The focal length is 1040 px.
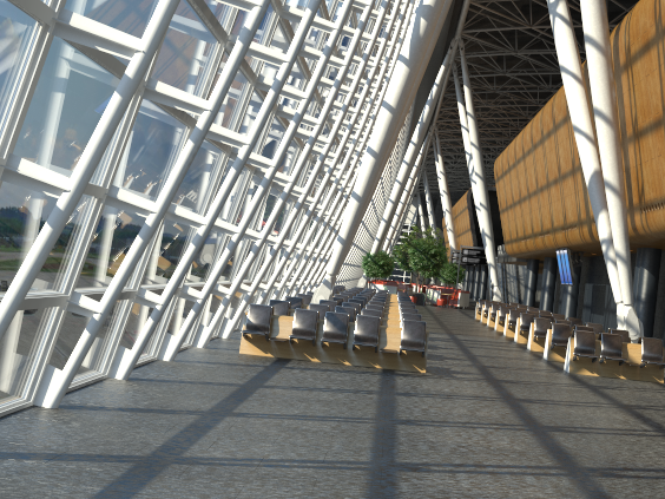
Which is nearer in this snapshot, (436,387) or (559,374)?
(436,387)

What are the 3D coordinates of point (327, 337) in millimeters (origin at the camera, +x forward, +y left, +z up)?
(17996, 91, -1540)

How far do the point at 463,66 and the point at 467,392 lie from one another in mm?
42652

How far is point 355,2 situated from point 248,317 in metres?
5.81

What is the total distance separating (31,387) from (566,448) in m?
5.54

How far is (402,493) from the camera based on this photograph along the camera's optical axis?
7867 millimetres

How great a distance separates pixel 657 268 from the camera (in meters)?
28.4

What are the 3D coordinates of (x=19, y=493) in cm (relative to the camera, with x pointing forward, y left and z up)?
(671, 203, -159)

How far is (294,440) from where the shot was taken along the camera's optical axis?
32.0 feet

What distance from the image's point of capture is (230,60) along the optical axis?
10188 millimetres

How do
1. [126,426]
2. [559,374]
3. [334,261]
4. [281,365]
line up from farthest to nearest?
[334,261]
[559,374]
[281,365]
[126,426]

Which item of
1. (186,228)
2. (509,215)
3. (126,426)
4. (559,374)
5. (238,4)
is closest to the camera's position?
(126,426)

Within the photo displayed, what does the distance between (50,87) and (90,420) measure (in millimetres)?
3286

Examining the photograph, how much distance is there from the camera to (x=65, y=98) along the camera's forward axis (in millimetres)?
8518

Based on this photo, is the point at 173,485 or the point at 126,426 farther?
the point at 126,426

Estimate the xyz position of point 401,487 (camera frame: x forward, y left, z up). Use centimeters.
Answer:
(808, -54, -187)

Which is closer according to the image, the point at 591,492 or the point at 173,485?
the point at 173,485

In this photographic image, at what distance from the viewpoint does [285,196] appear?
18271 mm

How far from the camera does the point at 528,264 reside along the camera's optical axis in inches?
2073

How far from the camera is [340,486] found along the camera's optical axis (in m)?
7.90

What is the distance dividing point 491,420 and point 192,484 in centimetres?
586

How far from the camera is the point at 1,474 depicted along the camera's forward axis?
7.19 m

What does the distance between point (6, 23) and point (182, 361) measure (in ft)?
30.6
